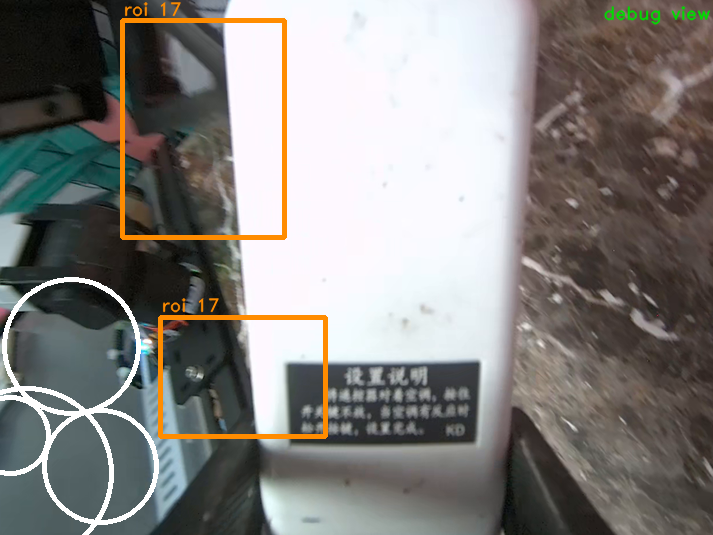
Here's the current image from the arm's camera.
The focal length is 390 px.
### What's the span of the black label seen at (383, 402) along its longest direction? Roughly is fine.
4 cm

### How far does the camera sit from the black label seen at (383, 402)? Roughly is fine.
7 cm

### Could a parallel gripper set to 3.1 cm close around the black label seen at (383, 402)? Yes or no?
Yes

